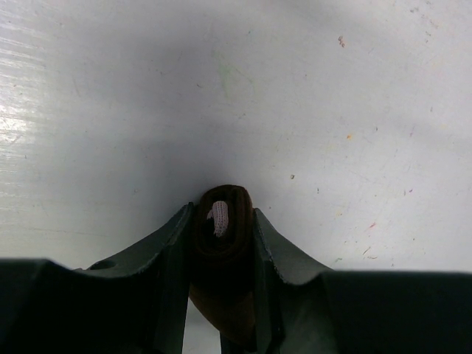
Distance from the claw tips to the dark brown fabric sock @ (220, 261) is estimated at 31 mm.
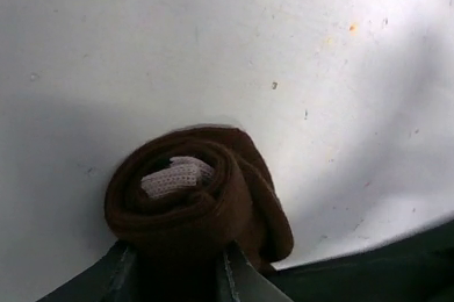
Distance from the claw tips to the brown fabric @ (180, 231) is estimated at 25 mm.
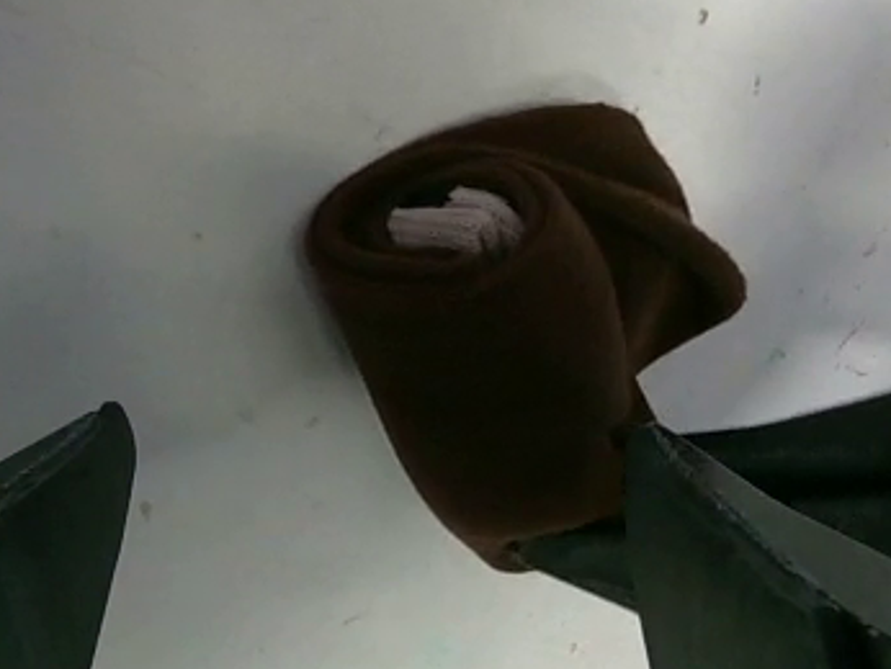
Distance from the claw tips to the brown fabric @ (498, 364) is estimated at 26 mm.
